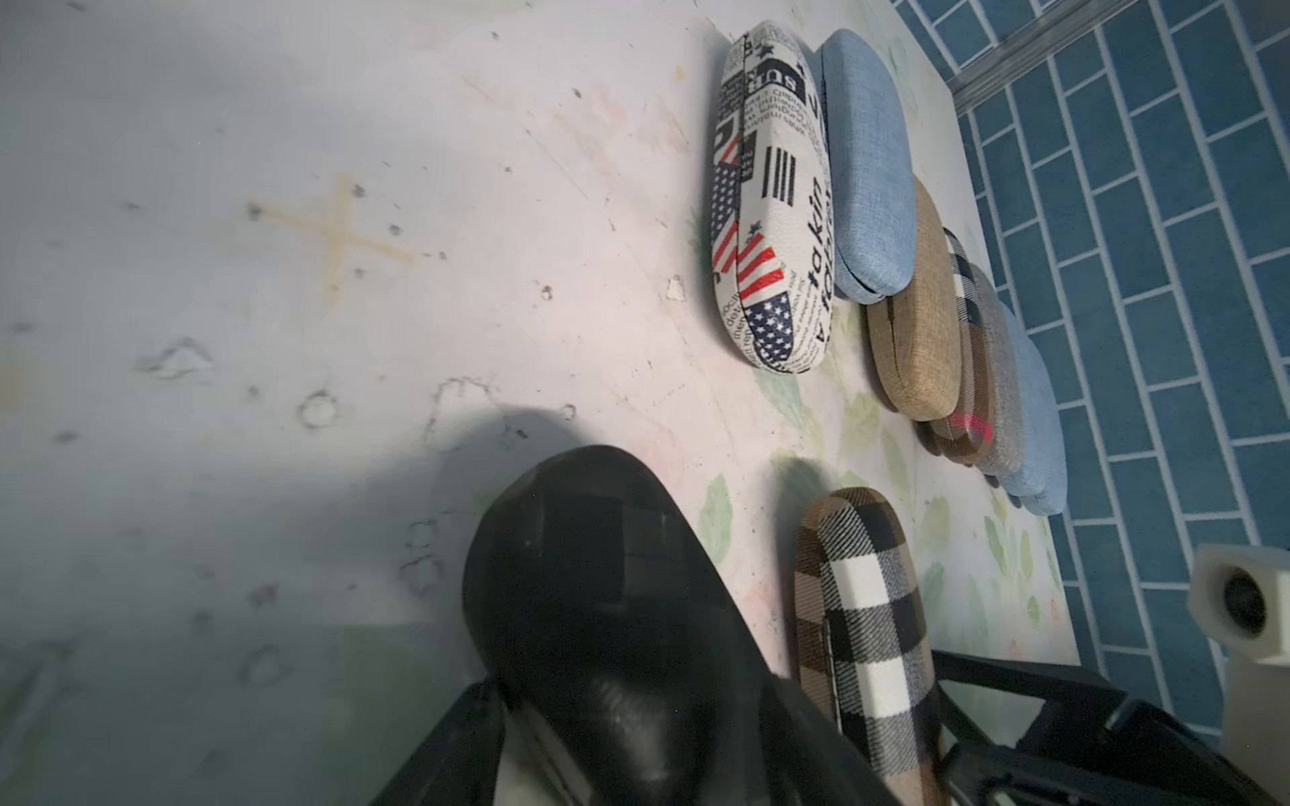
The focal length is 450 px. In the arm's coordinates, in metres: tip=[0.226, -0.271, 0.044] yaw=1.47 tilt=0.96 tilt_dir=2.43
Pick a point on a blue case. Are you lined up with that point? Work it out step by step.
Blue case: pixel (868, 166)
Where the gripper would land if lowered vertically: (630, 687)
Gap right in the picture ≈ 0.150 m
Gap up in the picture ≈ 0.208 m
Picture right, in the arm's axes = (cos(yaw), sin(yaw)) = (cos(1.47), sin(1.47)) = (0.101, 0.995)
Picture up, in the arm's axes = (-sin(yaw), cos(yaw)) = (-0.995, 0.101)
Move = gap right × picture right + gap up × picture up = 0.150 × (0.101, 0.995) + 0.208 × (-0.995, 0.101) = (-0.192, 0.170) m
Target = tip + move = (0.226, -0.271) + (-0.192, 0.170) = (0.034, -0.101) m
Distance to move = √((-0.192)² + 0.170²) = 0.256 m
Lined up (within 0.02 m)? 0.256 ≥ 0.02, so no
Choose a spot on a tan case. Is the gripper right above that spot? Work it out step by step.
Tan case: pixel (918, 316)
Where the gripper would land if lowered vertically: (630, 687)
Gap right in the picture ≈ 0.199 m
Gap up in the picture ≈ 0.147 m
Picture right, in the arm's axes = (cos(yaw), sin(yaw)) = (cos(1.47), sin(1.47)) = (0.101, 0.995)
Picture up, in the arm's axes = (-sin(yaw), cos(yaw)) = (-0.995, 0.101)
Move = gap right × picture right + gap up × picture up = 0.199 × (0.101, 0.995) + 0.147 × (-0.995, 0.101) = (-0.126, 0.213) m
Target = tip + move = (0.226, -0.271) + (-0.126, 0.213) = (0.100, -0.058) m
Distance to move = √((-0.126)² + 0.213²) = 0.247 m
Lined up (within 0.02 m)? 0.247 ≥ 0.02, so no
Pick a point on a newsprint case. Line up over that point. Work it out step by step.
Newsprint case: pixel (771, 203)
Where the gripper would land if lowered vertically: (630, 687)
Gap right in the picture ≈ 0.063 m
Gap up in the picture ≈ 0.144 m
Picture right, in the arm's axes = (cos(yaw), sin(yaw)) = (cos(1.47), sin(1.47)) = (0.101, 0.995)
Picture up, in the arm's axes = (-sin(yaw), cos(yaw)) = (-0.995, 0.101)
Move = gap right × picture right + gap up × picture up = 0.063 × (0.101, 0.995) + 0.144 × (-0.995, 0.101) = (-0.137, 0.077) m
Target = tip + move = (0.226, -0.271) + (-0.137, 0.077) = (0.089, -0.194) m
Distance to move = √((-0.137)² + 0.077²) = 0.157 m
Lined up to begin with (within 0.02 m)? 0.157 ≥ 0.02, so no
